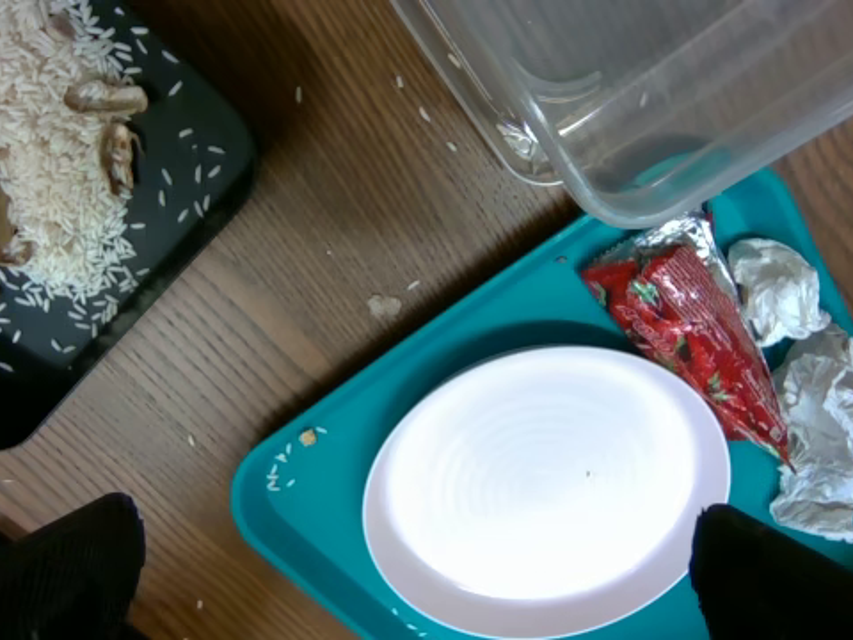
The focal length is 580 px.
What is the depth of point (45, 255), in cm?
24.2
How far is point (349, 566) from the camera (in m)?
0.33
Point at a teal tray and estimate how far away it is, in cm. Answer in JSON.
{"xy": [534, 308], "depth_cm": 26.9}
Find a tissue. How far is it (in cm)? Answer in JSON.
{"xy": [841, 392], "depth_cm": 25.3}
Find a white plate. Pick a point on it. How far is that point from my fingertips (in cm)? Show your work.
Where the fingertips would meet: at (414, 525), depth ≈ 9.5 cm
White plate: at (550, 472), depth ≈ 30.2 cm
Ahead = object depth - fingertip depth = 30.2 - 9.5 = 20.7 cm
Right of the fingertips ≈ 6.9 cm
Down from the fingertips ≈ 4.5 cm
Distance = sqrt(ahead^2 + right^2 + down^2) = sqrt(20.7^2 + 6.9^2 + 4.5^2) = 22.3 cm
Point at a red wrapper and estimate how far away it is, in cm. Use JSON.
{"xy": [653, 283], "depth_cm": 24.1}
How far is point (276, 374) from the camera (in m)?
0.28
